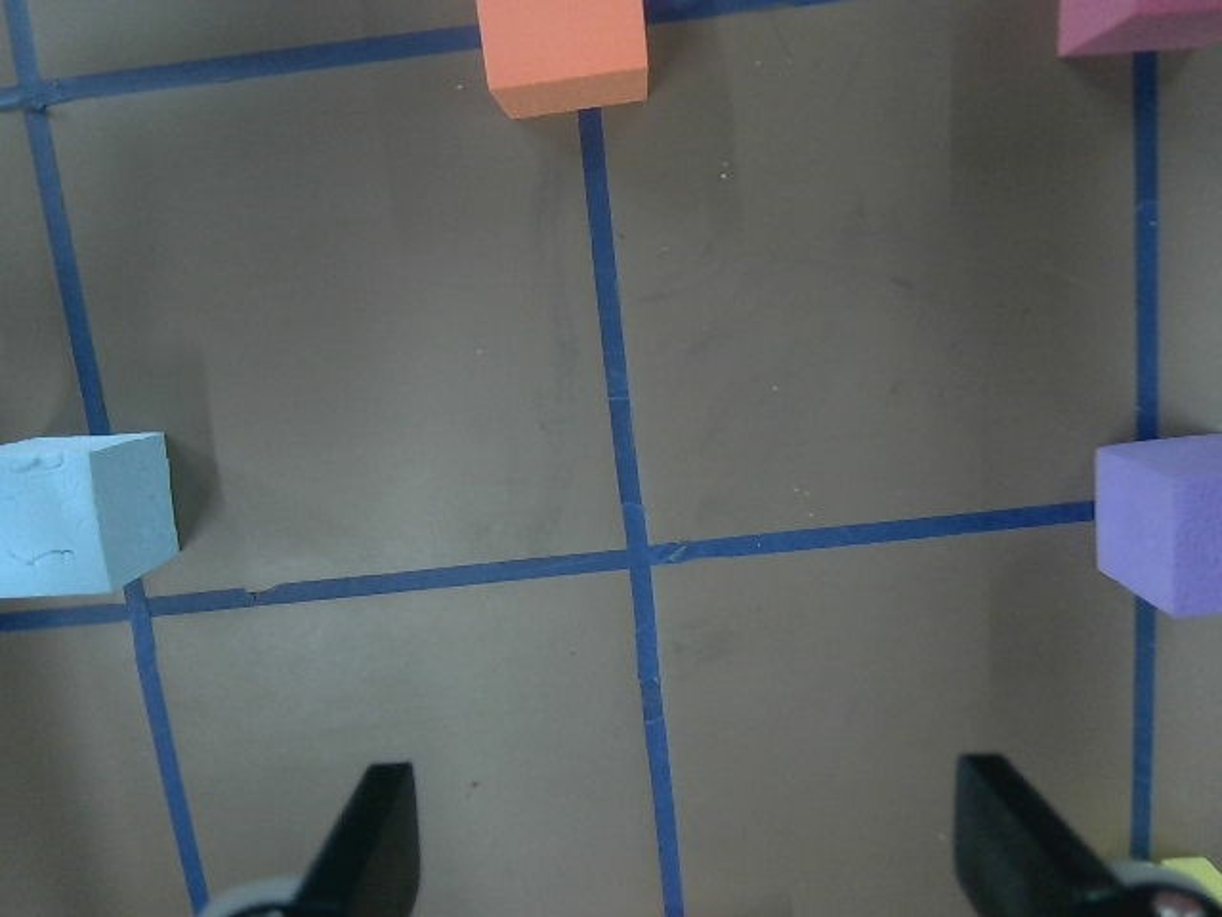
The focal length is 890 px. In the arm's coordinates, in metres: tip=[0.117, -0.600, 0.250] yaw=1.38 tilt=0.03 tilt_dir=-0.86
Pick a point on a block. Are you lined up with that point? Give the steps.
Block: at (86, 514)
Where the gripper would land: (654, 515)
Error right in the image ≈ -0.232 m
Error up in the image ≈ 0.015 m
Image right, in the arm's axes = (cos(yaw), sin(yaw)) = (cos(1.38), sin(1.38)) = (0.190, 0.982)
Image up, in the arm's axes = (-sin(yaw), cos(yaw)) = (-0.982, 0.190)
Move = error right × image right + error up × image up = -0.232 × (0.190, 0.982) + 0.015 × (-0.982, 0.190) = (-0.059, -0.225) m
New position = tip + move = (0.117, -0.600) + (-0.059, -0.225) = (0.058, -0.825) m
Distance to move = √((-0.059)² + (-0.225)²) = 0.233 m
Lined up (within 0.02 m)? 0.233 ≥ 0.02, so no
